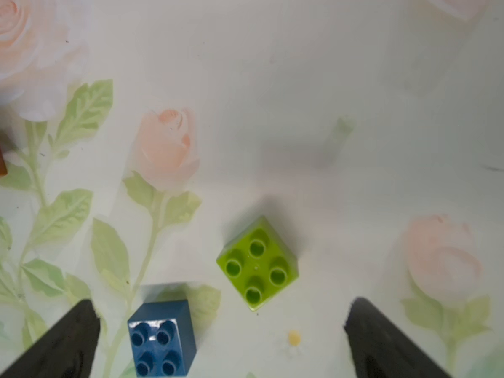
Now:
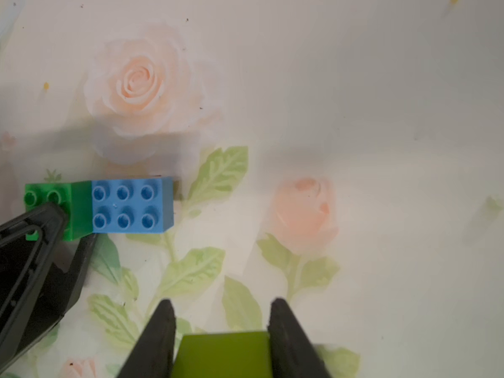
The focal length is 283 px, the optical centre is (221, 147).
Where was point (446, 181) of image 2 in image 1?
[300, 105]
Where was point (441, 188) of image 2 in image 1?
[296, 112]
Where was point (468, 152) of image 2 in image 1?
[321, 72]
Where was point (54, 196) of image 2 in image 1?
moved
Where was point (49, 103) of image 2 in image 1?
out of view
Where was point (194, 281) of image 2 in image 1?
[64, 225]
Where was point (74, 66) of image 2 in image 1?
out of view
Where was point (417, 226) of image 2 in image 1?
[274, 153]
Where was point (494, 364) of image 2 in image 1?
[346, 292]
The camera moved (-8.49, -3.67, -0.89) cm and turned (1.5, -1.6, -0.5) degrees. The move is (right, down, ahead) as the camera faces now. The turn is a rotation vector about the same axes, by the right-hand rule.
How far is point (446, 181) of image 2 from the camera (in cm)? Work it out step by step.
In image 1: (300, 105)
Lens distortion: small
With the camera's turn undone = (300, 105) rotated by (-1.5, 1.6, 0.5) degrees = (309, 113)
Shift in x = 309 − 446 = -137 px
Pixels from centre = 309 − 221 = 88 px
Depth = (focal length × move right − pixels from centre × move ahead) ÷ shift = (283 × (-8.49) − 88 × (-0.89)) ÷ (-137) = (-2402.67 − (-78.32)) ÷ (-137) = -2324.35 ÷ (-137) = 17.0 cm
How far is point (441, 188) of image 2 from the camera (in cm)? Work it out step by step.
In image 1: (296, 112)
Lens distortion: small
With the camera's turn undone = (296, 112) rotated by (-1.5, 1.6, 0.5) degrees = (305, 120)
Shift in x = 305 − 441 = -136 px
Pixels from centre = 305 − 221 = 84 px
Depth = (focal length × move right − pixels from centre × move ahead) ÷ shift = (283 × (-8.49) − 84 × (-0.89)) ÷ (-136) = (-2402.67 − (-74.76)) ÷ (-136) = -2327.91 ÷ (-136) = 17.1 cm
